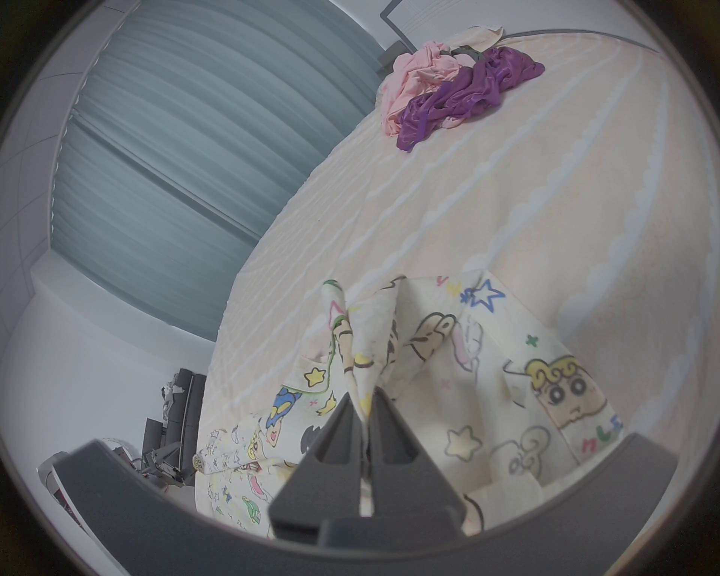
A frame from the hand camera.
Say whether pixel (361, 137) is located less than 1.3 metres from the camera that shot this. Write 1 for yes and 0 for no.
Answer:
1
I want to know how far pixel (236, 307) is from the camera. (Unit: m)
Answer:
Roughly 0.748 metres
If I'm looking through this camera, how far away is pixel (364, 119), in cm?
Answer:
Roughly 84.2 centimetres
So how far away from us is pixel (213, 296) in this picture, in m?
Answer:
Roughly 1.665 metres
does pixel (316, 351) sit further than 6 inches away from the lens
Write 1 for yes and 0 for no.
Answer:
1
